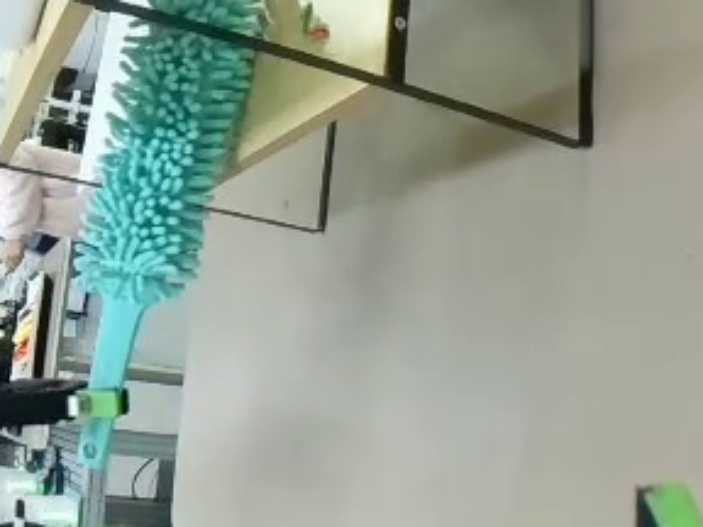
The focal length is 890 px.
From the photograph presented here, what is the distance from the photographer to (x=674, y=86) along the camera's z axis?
49.7cm

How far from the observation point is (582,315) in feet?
1.804

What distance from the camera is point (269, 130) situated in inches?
22.74

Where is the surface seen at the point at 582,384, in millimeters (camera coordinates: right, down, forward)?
(145, 76, 543)

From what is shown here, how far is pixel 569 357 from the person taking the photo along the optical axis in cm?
55.3

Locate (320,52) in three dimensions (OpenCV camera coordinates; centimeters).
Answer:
(-1.8, -12.6, 52.1)

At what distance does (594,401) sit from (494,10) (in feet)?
1.045

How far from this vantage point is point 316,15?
21.22 inches

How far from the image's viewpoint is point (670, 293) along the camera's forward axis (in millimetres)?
487

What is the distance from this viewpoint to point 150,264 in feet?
1.962

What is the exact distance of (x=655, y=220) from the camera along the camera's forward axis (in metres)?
0.503

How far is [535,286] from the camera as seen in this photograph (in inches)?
23.40

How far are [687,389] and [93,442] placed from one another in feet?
1.376

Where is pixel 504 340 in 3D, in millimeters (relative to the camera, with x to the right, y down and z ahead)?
(107, 54, 620)
